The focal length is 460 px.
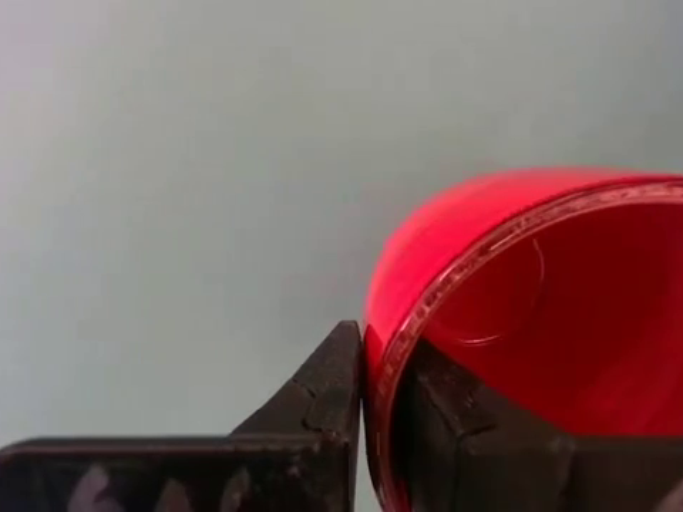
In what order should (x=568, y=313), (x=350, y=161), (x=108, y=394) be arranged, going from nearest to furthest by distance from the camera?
(x=568, y=313) < (x=350, y=161) < (x=108, y=394)

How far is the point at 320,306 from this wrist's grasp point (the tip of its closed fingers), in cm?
6.9

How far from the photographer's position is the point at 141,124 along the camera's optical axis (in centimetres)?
16.3

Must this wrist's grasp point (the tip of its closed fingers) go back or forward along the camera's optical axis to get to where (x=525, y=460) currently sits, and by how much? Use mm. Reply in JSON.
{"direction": "back", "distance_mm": 68}

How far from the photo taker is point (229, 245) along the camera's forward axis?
0.565 feet

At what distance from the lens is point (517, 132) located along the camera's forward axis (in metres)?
0.16

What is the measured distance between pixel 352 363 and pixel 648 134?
0.14 m

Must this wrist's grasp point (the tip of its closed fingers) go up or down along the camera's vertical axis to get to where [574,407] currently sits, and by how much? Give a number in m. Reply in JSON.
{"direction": "down", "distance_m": 0.021}

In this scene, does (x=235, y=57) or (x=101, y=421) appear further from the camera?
(x=101, y=421)

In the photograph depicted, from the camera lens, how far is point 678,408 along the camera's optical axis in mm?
111

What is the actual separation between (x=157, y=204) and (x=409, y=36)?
4.21 inches

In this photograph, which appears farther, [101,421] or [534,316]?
[101,421]

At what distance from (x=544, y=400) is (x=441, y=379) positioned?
0.07 m

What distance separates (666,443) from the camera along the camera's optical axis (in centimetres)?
3.6

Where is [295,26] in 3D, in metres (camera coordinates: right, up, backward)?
(-0.016, 0.077, -0.155)

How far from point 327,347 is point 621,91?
14.0 centimetres

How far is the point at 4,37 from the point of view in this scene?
0.16 meters

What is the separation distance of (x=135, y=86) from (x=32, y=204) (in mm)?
61

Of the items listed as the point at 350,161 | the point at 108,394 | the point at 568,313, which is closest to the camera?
the point at 568,313

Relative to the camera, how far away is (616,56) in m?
0.16

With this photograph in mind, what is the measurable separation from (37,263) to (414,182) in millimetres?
148

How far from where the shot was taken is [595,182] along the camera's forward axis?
70 mm

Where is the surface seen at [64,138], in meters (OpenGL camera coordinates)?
(-0.101, 0.043, -0.165)

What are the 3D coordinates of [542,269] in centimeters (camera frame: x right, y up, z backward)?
(6.5, -0.4, -15.0)

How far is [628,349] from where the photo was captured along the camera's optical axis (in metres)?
0.12

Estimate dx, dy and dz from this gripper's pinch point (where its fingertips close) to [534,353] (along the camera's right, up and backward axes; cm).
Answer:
(5.2, -1.0, -3.4)

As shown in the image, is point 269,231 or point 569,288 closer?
point 569,288
